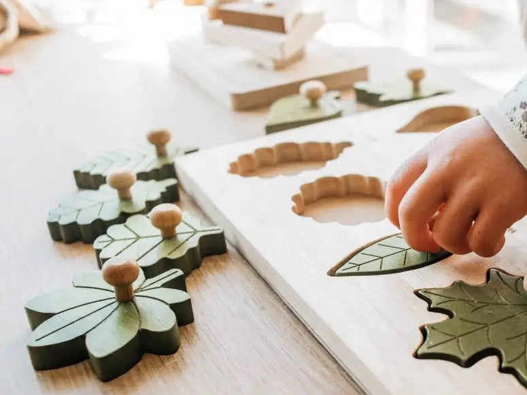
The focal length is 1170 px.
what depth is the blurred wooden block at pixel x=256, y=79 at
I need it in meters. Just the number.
0.852

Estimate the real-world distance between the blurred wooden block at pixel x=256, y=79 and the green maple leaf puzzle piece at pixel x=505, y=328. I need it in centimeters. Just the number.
39.6

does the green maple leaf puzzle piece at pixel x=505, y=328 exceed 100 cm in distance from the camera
No

